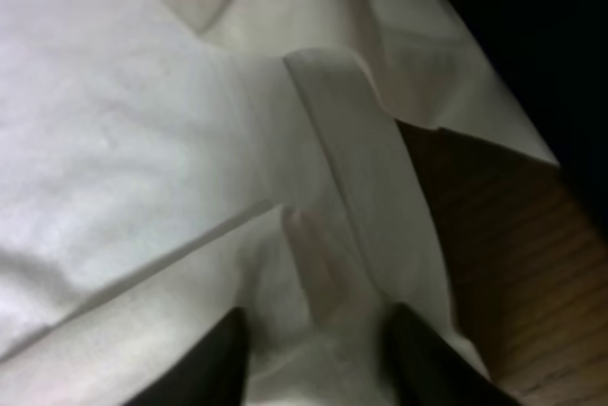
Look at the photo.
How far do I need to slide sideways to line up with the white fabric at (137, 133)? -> 5.7 centimetres to the left
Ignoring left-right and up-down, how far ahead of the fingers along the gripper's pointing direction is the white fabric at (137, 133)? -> Approximately 4.2 centimetres
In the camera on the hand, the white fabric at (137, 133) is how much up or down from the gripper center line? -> 4.3 centimetres up
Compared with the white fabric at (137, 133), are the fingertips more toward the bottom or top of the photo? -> Bottom
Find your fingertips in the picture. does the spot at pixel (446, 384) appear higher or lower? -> Lower
